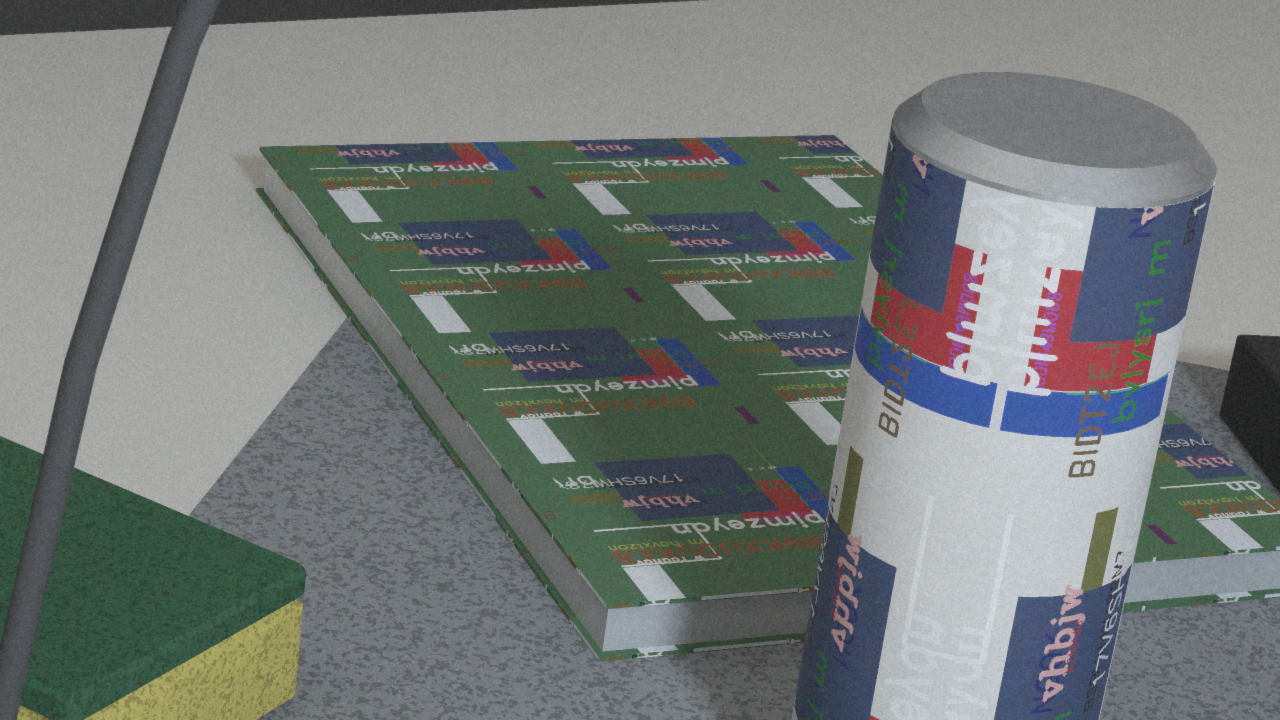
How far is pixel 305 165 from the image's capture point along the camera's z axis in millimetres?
761

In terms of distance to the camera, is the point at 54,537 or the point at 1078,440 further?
the point at 1078,440

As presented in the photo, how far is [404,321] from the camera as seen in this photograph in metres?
0.678

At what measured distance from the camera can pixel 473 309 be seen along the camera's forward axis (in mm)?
689

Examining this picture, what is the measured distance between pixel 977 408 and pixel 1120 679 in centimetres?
13.6

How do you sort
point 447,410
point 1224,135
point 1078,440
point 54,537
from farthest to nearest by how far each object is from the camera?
point 1224,135 → point 447,410 → point 1078,440 → point 54,537

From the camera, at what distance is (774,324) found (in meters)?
0.704

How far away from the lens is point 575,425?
63.8cm

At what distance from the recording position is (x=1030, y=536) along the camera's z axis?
0.482m

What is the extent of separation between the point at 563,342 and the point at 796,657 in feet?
0.406

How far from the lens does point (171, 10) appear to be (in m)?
0.996

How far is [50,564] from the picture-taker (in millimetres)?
294

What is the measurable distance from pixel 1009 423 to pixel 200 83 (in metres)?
0.426

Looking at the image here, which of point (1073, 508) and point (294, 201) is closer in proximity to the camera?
point (1073, 508)

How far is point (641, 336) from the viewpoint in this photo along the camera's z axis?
2.254ft

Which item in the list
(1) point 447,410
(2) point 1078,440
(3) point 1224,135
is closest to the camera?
(2) point 1078,440

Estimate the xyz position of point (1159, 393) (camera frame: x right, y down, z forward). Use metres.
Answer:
(0.085, 0.005, 0.484)

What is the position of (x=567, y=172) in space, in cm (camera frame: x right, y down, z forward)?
(-1.9, -4.9, 78.1)

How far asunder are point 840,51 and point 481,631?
41.5cm

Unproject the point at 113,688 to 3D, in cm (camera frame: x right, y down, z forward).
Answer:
(-8.7, 5.4, 49.1)

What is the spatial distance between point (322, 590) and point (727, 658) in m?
0.081

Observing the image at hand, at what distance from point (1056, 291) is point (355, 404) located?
0.238 m

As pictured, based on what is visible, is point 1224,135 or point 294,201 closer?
point 294,201
